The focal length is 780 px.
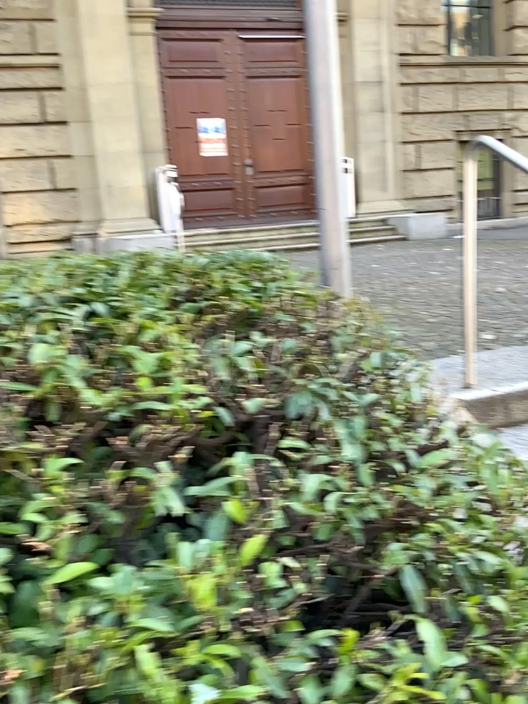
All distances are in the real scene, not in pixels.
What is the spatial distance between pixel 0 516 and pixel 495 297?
3.82 metres

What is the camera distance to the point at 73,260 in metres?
2.44

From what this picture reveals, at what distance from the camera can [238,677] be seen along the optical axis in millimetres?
1183

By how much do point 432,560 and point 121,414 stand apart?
0.71 metres

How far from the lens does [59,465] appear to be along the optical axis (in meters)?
1.49

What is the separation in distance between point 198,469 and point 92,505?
22 cm

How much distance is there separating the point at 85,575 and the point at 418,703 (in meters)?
0.60

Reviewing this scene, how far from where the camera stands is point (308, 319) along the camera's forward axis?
2096 mm

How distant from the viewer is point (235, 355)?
6.23 feet

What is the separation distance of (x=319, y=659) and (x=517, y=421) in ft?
6.66

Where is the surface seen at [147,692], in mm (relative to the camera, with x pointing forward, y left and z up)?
(1154, 174, -508)

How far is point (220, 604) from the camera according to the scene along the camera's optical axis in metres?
1.29

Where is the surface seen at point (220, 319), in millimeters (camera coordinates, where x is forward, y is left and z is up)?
(2092, 116, 88)

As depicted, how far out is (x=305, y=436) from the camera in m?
1.80

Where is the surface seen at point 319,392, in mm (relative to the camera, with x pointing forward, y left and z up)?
(1821, -130, -95)

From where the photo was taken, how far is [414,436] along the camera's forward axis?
68.7 inches

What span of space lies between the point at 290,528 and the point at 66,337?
0.75 m

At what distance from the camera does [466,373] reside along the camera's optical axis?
311 centimetres
